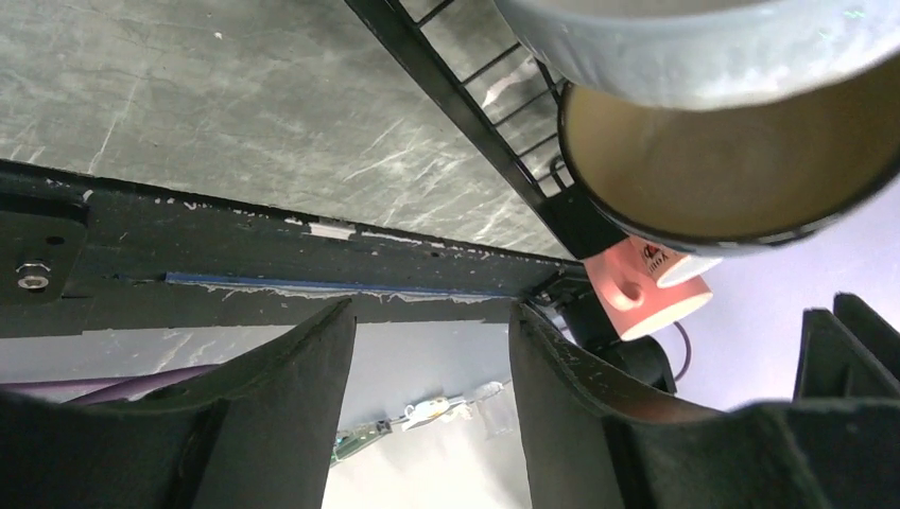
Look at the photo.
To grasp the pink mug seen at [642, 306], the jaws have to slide right.
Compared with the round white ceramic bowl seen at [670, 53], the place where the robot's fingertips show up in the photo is lower.
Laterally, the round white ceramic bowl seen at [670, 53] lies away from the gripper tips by 1.8 in right.
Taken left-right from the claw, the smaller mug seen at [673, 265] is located 6.2 in right.
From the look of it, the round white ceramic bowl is 3.2 in from the camera.
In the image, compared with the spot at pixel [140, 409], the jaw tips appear higher.
